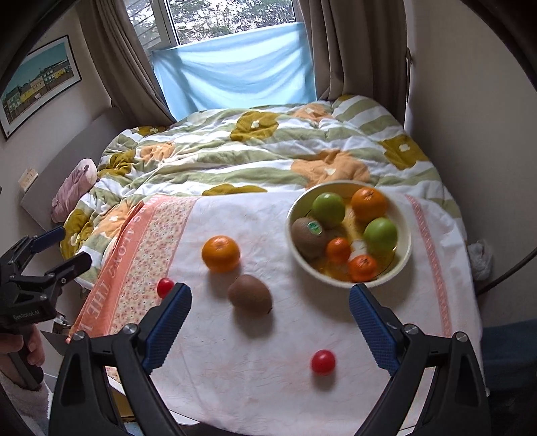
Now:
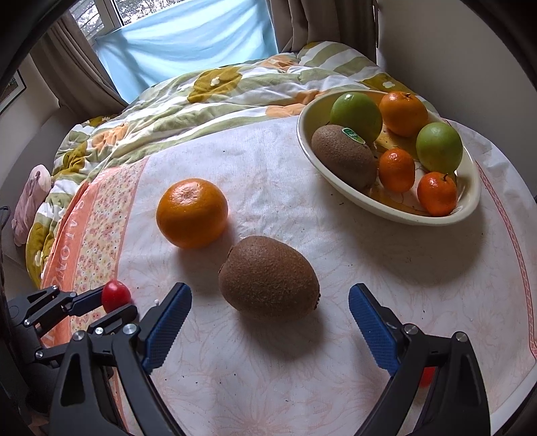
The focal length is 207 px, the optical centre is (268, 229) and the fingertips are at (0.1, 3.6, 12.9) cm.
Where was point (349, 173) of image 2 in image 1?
[305, 250]
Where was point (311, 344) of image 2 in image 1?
[264, 332]
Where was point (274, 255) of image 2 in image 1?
[254, 285]
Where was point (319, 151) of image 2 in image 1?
[293, 234]
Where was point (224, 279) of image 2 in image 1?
[230, 291]
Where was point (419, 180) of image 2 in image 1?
[352, 258]
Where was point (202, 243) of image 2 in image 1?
[223, 271]
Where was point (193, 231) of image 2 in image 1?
[220, 264]
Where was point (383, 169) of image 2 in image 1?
[328, 250]
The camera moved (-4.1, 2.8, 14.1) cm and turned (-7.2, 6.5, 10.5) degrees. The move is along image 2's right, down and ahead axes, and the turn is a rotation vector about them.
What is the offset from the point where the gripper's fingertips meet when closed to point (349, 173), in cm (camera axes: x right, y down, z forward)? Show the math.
Match in image 1: (305, 250)
Lens distortion: too large to triangulate
Estimated depth ≈ 13.9 cm
Right of the camera ≈ 5.9 cm
Down from the camera ≈ -4.1 cm
From the fingertips = (right, down, depth) − fingertips = (5.9, -4.1, 13.9) − (0.1, 3.6, 12.9) = (5.8, -7.7, 1.0) cm
Is that point where the fingertips would close? no
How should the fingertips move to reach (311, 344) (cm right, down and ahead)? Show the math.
Match in image 1: (264, 332)
Lens distortion: too large to triangulate
Estimated depth ≈ 11.9 cm
Right of the camera ≈ 2.8 cm
Down from the camera ≈ 7.6 cm
From the fingertips = (right, down, depth) − fingertips = (2.8, 7.6, 11.9) − (0.1, 3.6, 12.9) = (2.7, 4.0, -1.0) cm
Is that point where the fingertips would close? no
